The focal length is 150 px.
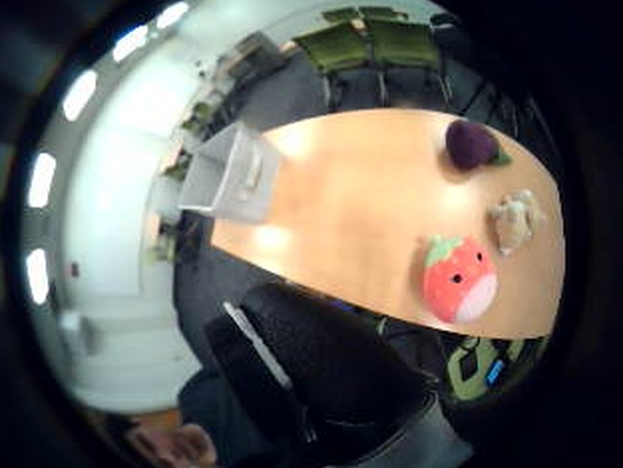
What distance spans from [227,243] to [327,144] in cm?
42.8

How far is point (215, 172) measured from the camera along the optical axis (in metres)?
0.482

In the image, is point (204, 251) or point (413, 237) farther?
point (204, 251)

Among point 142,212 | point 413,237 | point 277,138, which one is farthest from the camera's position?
point 142,212

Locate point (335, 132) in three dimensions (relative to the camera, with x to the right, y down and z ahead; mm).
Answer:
(73, -260, 357)

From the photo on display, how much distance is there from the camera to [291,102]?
1447mm

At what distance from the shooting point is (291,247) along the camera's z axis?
363mm

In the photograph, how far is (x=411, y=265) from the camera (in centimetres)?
26.4

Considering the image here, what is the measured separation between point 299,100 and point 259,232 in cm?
182.0

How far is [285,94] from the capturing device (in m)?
1.527

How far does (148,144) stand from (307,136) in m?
3.043

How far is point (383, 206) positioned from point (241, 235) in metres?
0.385

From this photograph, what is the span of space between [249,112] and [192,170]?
7.200ft

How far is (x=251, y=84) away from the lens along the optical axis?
2021mm

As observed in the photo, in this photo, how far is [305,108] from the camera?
1343mm

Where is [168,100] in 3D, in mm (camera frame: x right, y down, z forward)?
(-2452, -2499, 1345)

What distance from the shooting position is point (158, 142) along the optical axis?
149.0cm

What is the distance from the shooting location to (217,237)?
49.3 cm

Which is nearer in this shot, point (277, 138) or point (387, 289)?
point (387, 289)

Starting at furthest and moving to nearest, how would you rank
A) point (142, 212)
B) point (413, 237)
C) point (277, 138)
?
point (142, 212), point (277, 138), point (413, 237)

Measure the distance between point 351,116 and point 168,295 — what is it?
360.0cm

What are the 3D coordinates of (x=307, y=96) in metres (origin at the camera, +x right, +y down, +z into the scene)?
(0.043, -1.542, 1.362)
